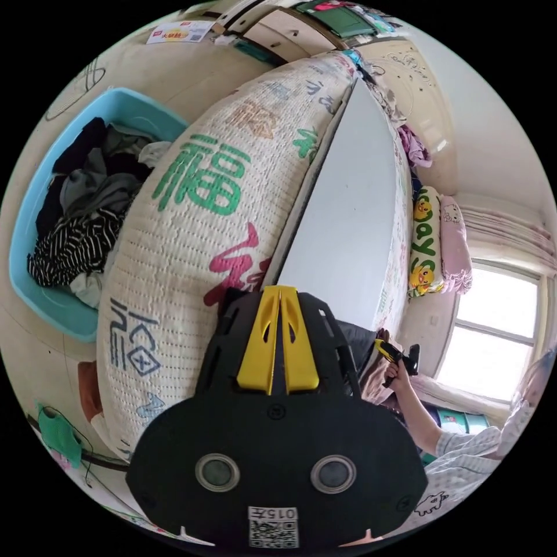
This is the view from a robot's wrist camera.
1. Where along the depth axis is pixel (389, 268), counting from the camera (centimetres)? Return JSON.
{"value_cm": 71.2}
2. distance from camera to pixel (190, 225) (centimetres)? Return JSON.
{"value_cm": 17.1}
3. distance camera pixel (196, 284)
(in centimetres) Return JSON.
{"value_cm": 18.4}
4. From the camera's point of view, is pixel (412, 322) or pixel (190, 296) farther away? Return JSON.
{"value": "pixel (412, 322)"}
5. Based on this photo, what's the distance between pixel (195, 157) and pixel (389, 268) (centimetres)? Return JSON.
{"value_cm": 86.8}
6. Estimate the distance between the camera and pixel (195, 157). (in centimetres) Return JSON.
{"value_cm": 16.2}
